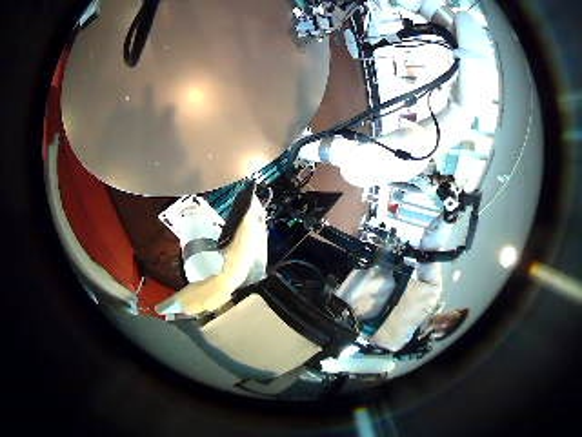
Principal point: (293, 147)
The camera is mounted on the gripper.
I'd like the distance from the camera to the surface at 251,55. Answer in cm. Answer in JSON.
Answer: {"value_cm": 28.3}
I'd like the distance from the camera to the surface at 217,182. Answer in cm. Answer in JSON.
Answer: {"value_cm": 27.7}
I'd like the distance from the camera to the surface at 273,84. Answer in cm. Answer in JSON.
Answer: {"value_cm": 33.8}
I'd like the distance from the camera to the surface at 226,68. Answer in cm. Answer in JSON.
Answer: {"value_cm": 25.2}
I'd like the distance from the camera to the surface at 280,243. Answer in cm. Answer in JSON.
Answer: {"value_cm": 37.1}
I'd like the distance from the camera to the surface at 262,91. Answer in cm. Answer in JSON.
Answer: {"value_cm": 32.2}
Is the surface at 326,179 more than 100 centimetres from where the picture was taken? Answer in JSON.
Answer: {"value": true}
